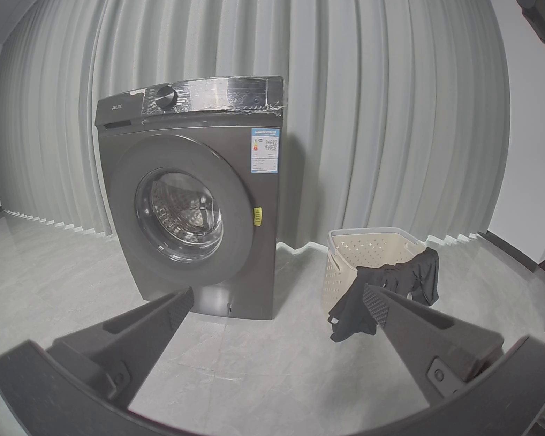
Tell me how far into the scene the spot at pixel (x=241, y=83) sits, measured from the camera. about 355 millimeters
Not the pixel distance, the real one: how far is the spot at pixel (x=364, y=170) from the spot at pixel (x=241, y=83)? about 885 millimeters
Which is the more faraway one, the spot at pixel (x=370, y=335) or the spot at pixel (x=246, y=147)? the spot at pixel (x=370, y=335)
